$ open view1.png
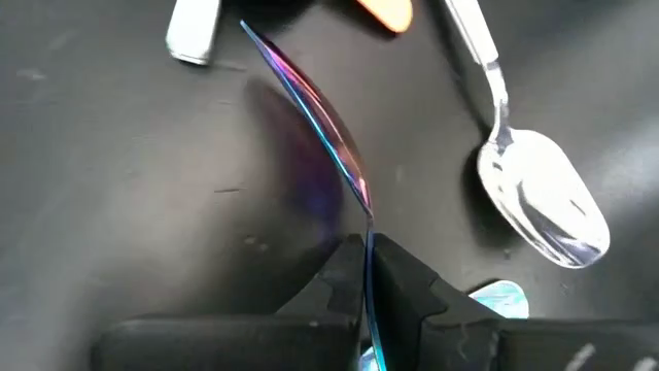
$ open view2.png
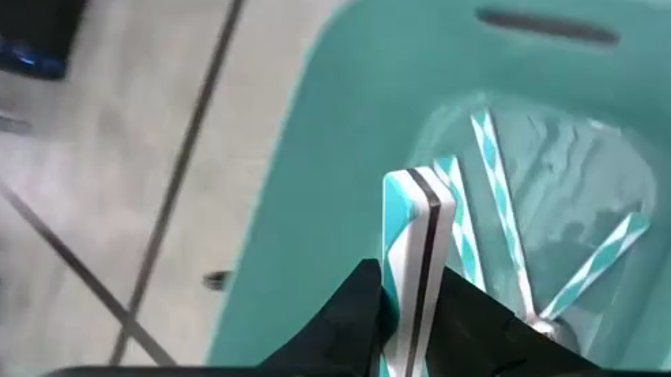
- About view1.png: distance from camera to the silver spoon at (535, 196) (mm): 119
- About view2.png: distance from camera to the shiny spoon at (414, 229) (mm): 72
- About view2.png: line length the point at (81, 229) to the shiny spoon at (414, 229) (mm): 2343
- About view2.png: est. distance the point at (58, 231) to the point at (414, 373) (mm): 2516
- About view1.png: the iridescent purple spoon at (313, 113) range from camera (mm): 104
